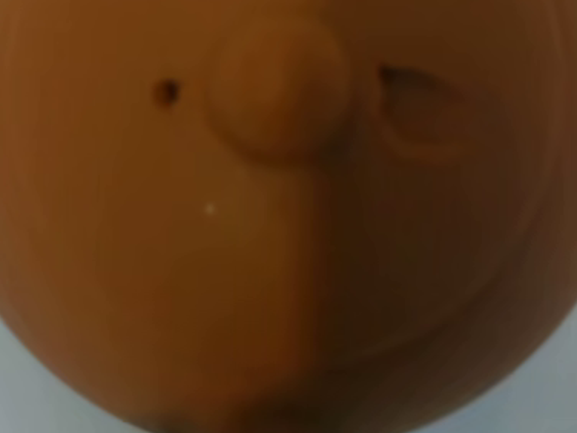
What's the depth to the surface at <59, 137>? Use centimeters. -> 9.4
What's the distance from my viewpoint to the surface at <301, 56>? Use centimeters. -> 9.0
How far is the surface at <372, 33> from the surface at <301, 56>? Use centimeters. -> 0.8
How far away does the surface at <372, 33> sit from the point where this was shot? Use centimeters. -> 9.3
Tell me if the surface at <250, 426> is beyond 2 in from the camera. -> Yes.
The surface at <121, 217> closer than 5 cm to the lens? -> No.
